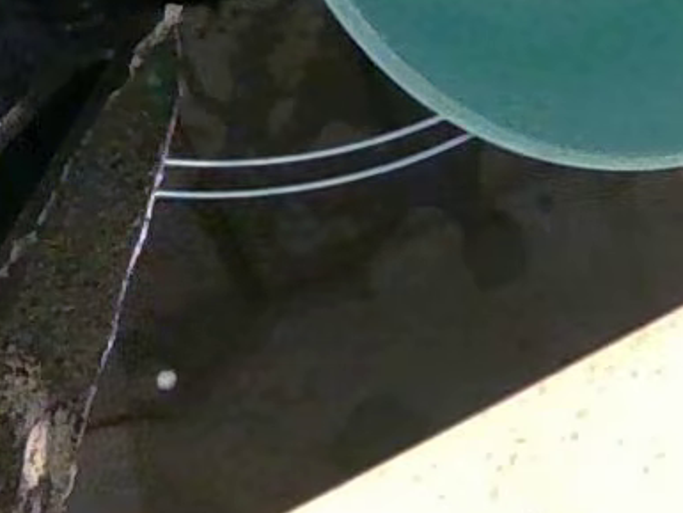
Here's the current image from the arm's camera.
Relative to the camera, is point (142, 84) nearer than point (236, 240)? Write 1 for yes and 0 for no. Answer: 1
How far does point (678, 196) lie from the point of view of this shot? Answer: 23.0 cm.
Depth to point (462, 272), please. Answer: 22.5 cm.
